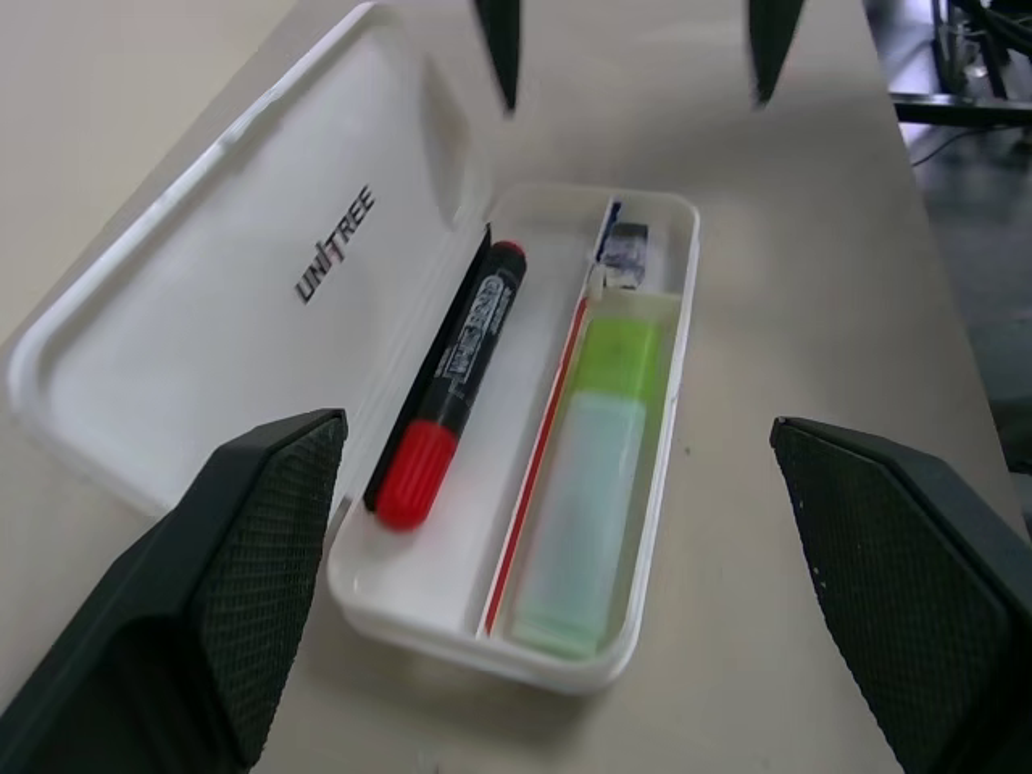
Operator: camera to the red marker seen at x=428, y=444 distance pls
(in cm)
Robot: 19.7 cm
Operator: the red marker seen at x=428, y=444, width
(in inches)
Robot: 0.6 in
